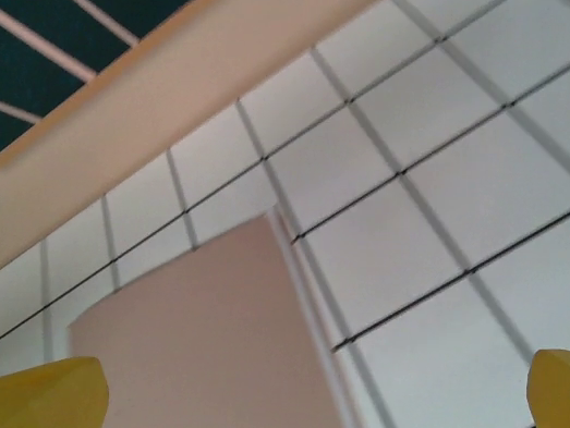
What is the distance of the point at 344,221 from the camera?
0.360 metres

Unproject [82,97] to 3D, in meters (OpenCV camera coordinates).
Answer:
(-0.200, -0.115, 0.435)

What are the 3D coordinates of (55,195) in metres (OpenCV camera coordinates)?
(-0.267, -0.021, 0.510)

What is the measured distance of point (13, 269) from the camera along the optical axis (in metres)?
0.547

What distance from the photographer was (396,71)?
1.318 ft

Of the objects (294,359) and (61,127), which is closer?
(294,359)

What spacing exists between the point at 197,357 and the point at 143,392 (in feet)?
0.202

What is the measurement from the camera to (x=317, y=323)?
33.0cm

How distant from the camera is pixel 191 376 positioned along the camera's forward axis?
0.362 metres

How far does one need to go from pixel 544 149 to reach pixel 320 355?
0.225 metres

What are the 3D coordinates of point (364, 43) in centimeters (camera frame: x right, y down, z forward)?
(8.1, -17.4, 43.6)

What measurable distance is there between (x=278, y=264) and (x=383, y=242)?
3.61 inches

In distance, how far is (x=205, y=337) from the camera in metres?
0.373

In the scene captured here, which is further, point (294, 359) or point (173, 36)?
point (173, 36)

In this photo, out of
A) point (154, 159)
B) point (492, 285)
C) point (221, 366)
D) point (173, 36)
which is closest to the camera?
point (492, 285)

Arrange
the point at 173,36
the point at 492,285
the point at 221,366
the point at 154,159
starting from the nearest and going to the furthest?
the point at 492,285
the point at 221,366
the point at 173,36
the point at 154,159

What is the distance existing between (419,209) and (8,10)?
370mm

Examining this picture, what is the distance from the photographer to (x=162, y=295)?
0.416m

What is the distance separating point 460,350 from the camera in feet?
0.913

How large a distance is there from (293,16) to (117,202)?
28.6 cm

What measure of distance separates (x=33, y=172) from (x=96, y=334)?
19.1 cm

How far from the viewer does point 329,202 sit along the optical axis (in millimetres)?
374

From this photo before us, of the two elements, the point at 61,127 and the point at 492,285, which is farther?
the point at 61,127
